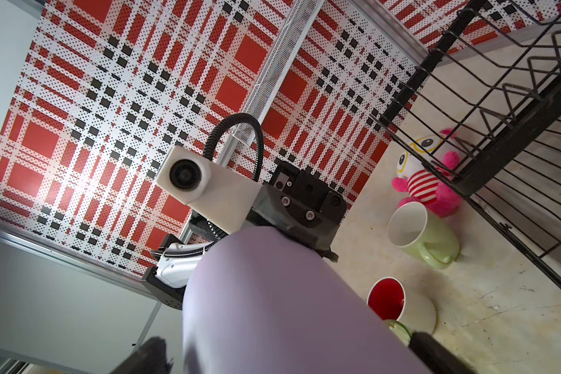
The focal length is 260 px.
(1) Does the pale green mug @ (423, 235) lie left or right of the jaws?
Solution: Right.
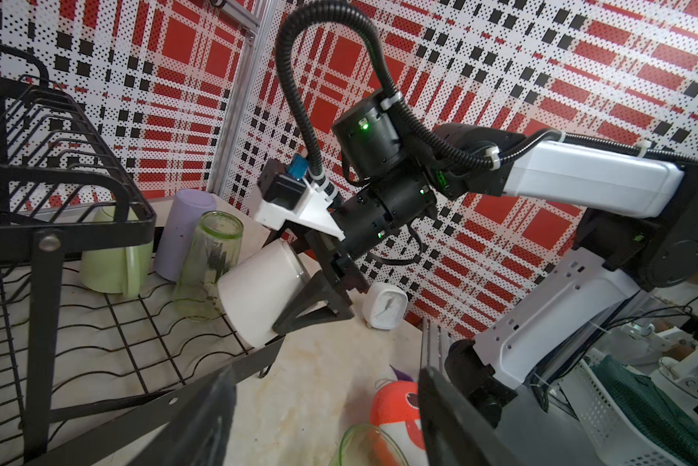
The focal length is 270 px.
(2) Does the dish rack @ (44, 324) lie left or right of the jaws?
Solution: Left.
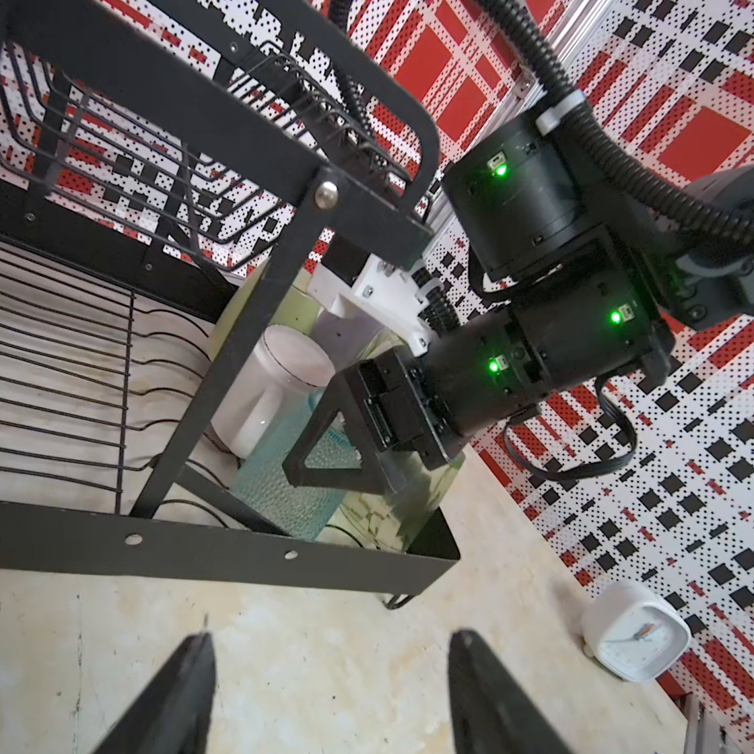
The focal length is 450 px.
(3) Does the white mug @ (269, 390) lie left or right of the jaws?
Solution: Left.
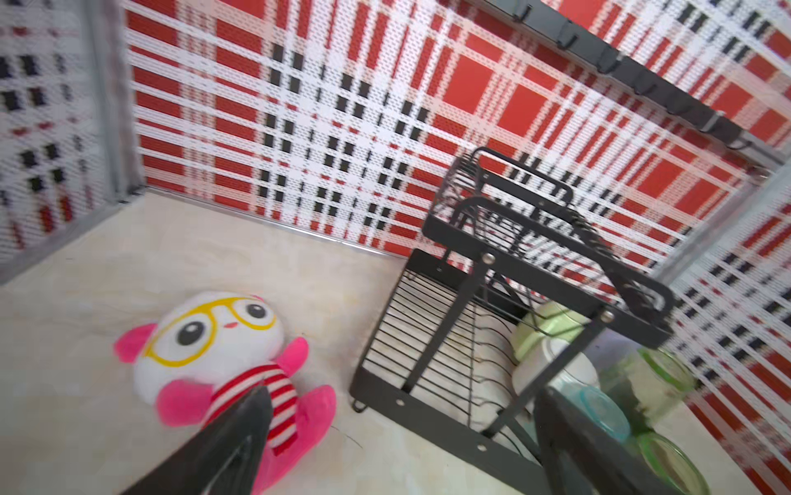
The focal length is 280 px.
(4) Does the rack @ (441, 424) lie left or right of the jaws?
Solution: Right.
